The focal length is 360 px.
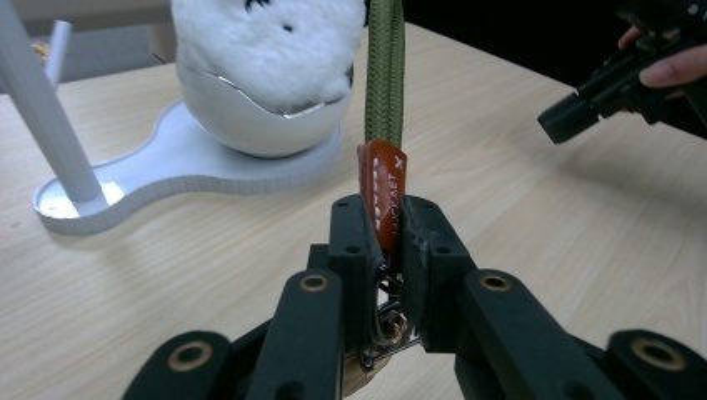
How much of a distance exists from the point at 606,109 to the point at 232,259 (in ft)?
1.073

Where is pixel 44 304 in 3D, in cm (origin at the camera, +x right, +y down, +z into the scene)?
(-17.1, 5.8, 19.9)

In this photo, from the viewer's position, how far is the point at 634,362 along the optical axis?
53 millimetres

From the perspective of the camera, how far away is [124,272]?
219 mm

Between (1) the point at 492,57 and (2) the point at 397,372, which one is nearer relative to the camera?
(2) the point at 397,372

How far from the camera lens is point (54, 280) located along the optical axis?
21.0 centimetres

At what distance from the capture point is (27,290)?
8.03 inches

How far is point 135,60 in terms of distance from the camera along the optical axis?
1806mm

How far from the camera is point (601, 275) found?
26.0 cm

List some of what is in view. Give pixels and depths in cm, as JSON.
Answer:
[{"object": "white stand", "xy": [149, 177], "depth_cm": 26.5}]

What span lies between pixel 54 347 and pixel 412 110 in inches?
14.55

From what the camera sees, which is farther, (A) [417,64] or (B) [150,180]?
(A) [417,64]

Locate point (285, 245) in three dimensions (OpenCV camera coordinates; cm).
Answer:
(-4.5, 3.2, 25.0)

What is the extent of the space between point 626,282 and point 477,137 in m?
0.193

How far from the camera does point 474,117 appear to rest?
422 mm

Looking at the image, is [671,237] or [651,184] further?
[651,184]

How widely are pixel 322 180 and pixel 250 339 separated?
243 millimetres

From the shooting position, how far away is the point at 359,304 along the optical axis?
0.258 feet
